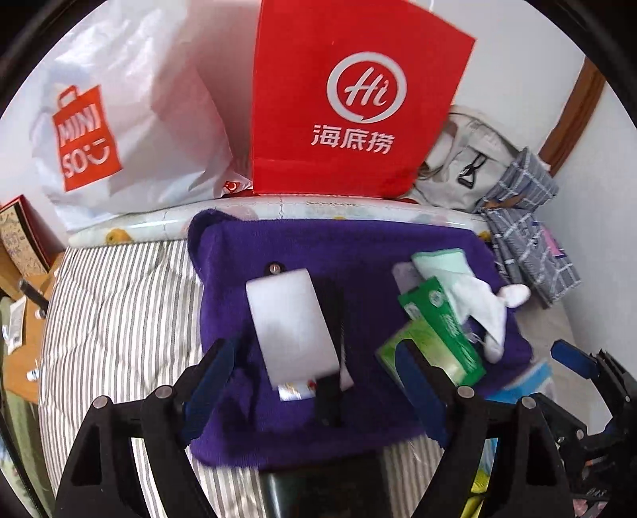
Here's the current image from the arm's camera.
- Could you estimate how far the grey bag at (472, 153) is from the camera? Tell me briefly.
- Looks like 10.9 inches.
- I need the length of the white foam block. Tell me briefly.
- About 3.1 inches, I think.
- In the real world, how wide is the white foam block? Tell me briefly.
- Looks like 1.9 inches.
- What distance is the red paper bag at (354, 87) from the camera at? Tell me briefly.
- The camera is 7.3 inches from the red paper bag at (354, 87).
